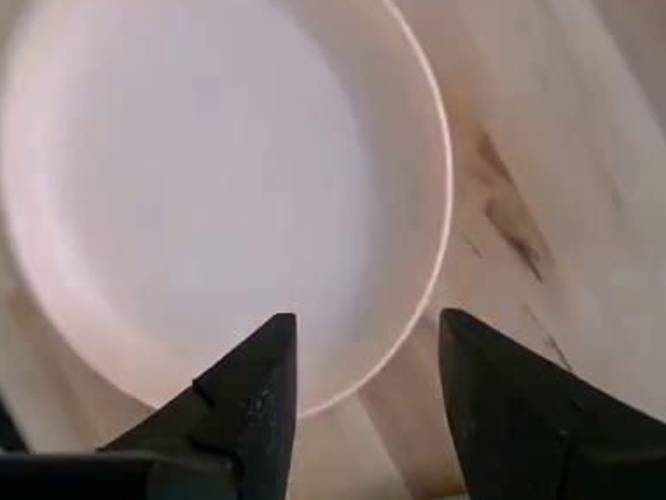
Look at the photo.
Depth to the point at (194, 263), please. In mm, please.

~233 millimetres

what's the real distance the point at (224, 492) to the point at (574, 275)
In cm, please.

~16.1 centimetres

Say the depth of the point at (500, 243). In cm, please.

~19.3 centimetres

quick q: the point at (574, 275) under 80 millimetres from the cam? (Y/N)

N

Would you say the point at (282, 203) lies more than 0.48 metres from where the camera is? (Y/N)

N

